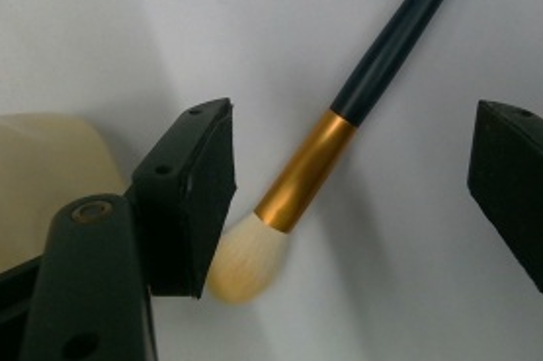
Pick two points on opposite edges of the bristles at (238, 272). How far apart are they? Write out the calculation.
True size ≈ 3.0 cm
Endpoints: (222, 299), (267, 227)
Size in the image = √((267 - 222)² + (299 - 227)²) = 85 px
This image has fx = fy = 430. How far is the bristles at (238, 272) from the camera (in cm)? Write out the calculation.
Depth = focal length × true size / size in the image = 430 × 3.0 / 85 = 15.2 cm
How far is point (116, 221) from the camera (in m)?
0.07
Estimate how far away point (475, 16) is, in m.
0.15
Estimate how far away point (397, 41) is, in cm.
14.0
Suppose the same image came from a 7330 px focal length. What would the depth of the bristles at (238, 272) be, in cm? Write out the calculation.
Depth = focal length × true size / size in the image = 7330 × 3.0 / 85 = 258.7 cm
